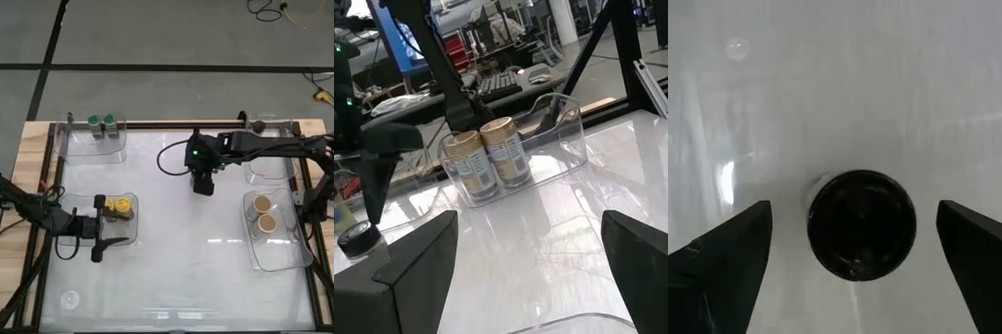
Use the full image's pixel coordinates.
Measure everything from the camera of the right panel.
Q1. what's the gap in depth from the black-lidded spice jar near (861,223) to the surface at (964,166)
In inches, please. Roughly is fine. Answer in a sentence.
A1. The gap is 5in.

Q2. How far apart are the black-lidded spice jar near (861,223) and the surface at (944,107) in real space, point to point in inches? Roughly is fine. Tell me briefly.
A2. Close to 6in.

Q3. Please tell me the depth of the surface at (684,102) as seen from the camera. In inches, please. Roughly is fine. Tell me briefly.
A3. Close to 8in.

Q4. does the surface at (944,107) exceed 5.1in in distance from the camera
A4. Yes

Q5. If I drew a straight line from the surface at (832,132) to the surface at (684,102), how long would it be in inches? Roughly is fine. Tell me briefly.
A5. About 4in, straight-line.

